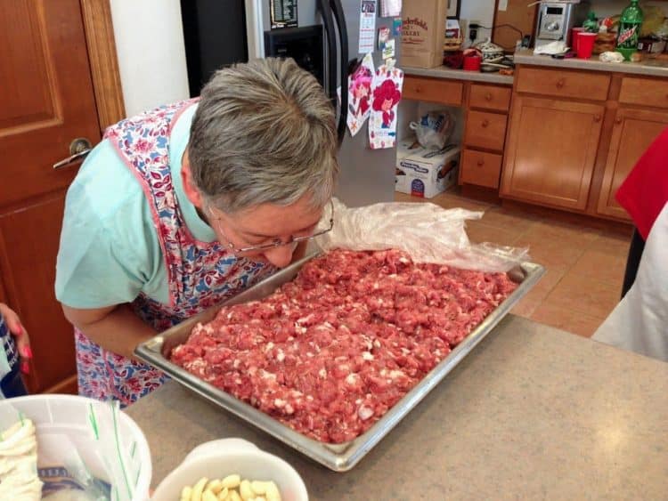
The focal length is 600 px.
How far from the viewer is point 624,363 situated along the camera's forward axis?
103 cm

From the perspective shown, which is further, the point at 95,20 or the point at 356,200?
the point at 356,200

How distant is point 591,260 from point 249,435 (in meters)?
2.77

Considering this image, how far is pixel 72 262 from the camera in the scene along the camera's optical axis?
1.01 m

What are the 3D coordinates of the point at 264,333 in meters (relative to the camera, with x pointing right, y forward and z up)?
(-0.12, 1.03, -0.14)

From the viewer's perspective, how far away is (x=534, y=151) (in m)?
3.51

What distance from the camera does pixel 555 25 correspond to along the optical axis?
3357 millimetres

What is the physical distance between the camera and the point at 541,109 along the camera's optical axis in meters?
3.38

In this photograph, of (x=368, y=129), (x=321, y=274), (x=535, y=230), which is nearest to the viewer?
(x=321, y=274)

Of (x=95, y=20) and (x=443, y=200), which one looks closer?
(x=95, y=20)

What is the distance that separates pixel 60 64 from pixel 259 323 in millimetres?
1181

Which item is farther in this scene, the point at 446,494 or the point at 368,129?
the point at 368,129

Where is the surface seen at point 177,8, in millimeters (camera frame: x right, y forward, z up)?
(-521, 1994, 808)

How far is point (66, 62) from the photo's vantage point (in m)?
1.77

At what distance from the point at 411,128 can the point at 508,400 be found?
11.7 ft

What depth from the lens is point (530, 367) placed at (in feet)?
3.37

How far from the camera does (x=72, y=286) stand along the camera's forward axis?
1033mm

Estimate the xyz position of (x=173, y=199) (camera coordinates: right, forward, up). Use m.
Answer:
(-0.28, 1.04, 0.09)

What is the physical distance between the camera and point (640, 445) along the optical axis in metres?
0.86

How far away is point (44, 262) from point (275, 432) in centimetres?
140

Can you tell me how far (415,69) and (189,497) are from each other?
11.5ft

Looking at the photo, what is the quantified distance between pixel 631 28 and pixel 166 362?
10.3ft

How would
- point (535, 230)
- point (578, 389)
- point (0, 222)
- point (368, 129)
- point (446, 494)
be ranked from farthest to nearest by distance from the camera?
point (535, 230), point (368, 129), point (0, 222), point (578, 389), point (446, 494)
